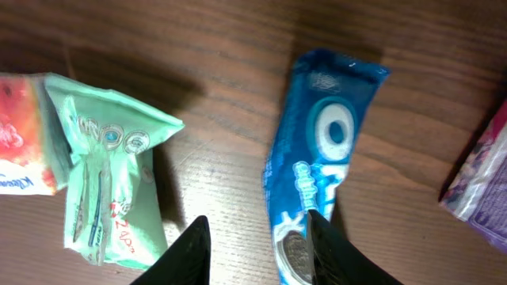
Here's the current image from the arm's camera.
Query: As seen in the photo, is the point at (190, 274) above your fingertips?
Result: no
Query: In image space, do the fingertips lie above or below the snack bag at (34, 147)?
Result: below
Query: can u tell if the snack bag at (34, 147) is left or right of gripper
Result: left
